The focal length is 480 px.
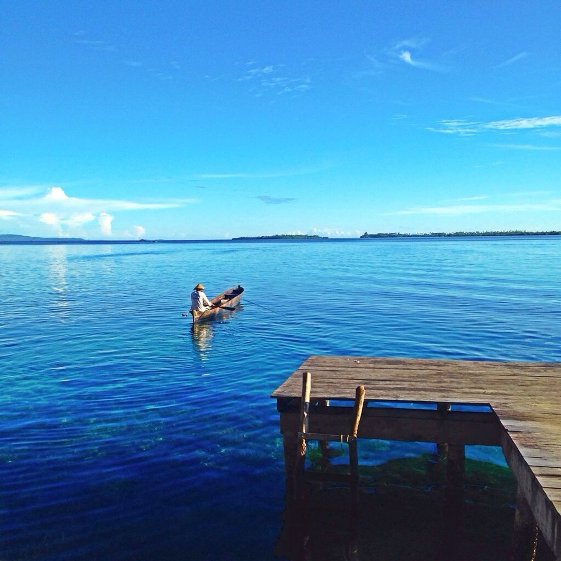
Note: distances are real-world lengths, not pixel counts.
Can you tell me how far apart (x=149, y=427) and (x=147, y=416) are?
31.9 inches

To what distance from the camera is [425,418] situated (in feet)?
27.1

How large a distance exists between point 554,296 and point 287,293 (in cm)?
2068

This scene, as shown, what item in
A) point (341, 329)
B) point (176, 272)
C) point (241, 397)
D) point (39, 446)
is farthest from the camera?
point (176, 272)

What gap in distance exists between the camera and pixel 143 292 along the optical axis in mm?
43188

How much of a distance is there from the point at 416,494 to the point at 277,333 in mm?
15206

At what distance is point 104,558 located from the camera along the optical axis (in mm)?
7426

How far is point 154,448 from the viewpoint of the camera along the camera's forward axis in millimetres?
10930

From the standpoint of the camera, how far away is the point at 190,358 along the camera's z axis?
1938cm

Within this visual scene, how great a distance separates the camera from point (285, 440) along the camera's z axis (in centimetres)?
885

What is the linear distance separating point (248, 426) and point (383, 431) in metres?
4.81

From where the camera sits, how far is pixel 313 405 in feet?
30.6

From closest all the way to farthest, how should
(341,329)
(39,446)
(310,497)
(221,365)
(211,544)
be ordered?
(211,544) → (310,497) → (39,446) → (221,365) → (341,329)

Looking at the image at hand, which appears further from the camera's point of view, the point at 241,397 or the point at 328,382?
the point at 241,397

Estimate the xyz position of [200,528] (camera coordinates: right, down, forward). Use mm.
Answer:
(-1386, 4281, 8219)

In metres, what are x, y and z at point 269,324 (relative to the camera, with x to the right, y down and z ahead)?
(-0.60, 2.48, 26.80)

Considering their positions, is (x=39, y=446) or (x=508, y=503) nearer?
(x=508, y=503)

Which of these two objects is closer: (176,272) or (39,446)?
(39,446)

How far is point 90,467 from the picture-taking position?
10.1 metres

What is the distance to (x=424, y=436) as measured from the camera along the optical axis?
8.27 metres

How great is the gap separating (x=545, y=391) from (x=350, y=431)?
379cm

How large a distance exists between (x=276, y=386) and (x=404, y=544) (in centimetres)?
835

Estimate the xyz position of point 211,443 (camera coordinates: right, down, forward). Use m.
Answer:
(-1.64, 3.85, 11.23)
